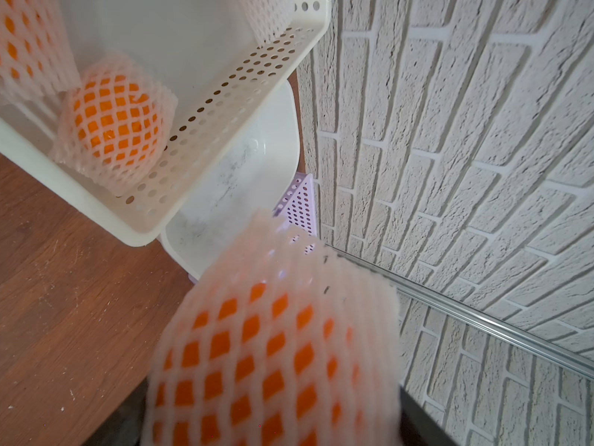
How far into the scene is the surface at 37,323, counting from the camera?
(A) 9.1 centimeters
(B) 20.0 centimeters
B
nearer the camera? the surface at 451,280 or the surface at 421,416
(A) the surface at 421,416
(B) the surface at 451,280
A
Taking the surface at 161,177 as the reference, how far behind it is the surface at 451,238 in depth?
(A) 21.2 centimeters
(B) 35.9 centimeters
B
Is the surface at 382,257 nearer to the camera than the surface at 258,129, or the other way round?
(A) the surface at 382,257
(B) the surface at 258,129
B
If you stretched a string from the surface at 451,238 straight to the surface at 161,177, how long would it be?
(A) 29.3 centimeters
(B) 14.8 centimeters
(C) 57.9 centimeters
C
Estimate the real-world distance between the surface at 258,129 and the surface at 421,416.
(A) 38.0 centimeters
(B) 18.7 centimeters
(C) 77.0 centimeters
A
